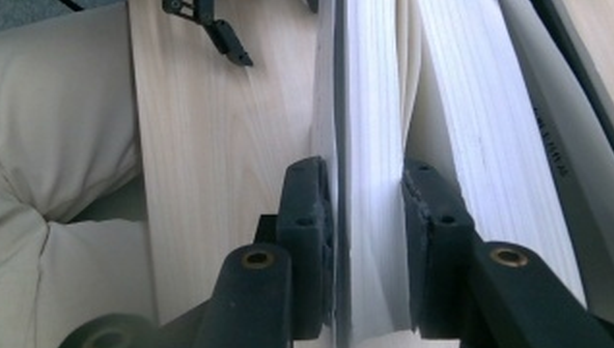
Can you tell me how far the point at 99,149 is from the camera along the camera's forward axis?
40.8cm

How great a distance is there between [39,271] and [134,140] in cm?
14.4

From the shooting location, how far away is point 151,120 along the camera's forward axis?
31.5 centimetres

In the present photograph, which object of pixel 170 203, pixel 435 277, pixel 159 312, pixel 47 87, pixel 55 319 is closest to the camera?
pixel 435 277

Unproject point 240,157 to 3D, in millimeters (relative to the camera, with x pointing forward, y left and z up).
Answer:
(309, 48, 12)

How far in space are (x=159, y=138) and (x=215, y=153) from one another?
1.70 inches

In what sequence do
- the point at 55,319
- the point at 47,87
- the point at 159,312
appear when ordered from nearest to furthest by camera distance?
the point at 159,312
the point at 55,319
the point at 47,87

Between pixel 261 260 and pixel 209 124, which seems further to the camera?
pixel 209 124

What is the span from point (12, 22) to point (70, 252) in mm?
993

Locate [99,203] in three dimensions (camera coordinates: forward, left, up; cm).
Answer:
(45.5, 22.2, -3.2)

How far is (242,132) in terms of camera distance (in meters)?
0.32

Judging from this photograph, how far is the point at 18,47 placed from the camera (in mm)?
381

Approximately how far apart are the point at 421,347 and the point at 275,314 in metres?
0.25

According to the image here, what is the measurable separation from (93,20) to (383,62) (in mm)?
398

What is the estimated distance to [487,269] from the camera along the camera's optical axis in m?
0.07

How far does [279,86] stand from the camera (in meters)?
0.33

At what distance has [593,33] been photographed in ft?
1.17

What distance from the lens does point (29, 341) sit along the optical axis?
0.32 metres

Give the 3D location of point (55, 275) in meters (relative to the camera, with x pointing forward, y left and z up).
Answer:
(0.344, 0.203, -0.082)

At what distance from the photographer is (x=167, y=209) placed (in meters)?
0.30

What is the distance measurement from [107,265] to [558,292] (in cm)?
37.2

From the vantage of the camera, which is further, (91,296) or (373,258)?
(91,296)
